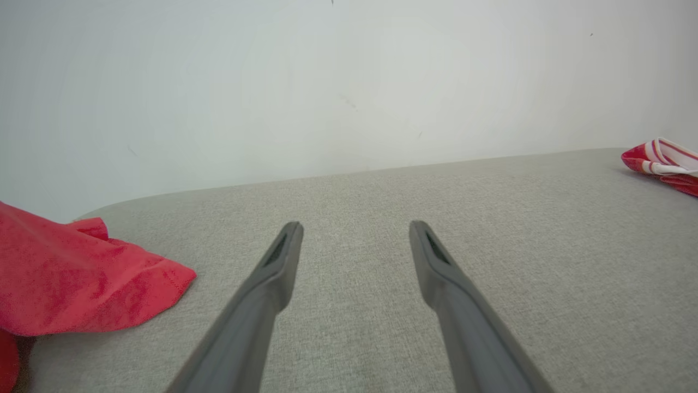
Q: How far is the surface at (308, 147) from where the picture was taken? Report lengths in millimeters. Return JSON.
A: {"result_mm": 572}
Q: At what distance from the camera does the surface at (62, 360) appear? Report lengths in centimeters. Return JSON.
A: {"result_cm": 17.3}
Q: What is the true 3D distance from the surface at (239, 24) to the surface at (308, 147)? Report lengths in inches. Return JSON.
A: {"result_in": 9.7}
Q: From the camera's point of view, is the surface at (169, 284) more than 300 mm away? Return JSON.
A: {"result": false}
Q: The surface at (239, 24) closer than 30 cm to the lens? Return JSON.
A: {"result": false}
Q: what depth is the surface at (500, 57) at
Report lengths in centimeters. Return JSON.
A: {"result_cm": 53.8}
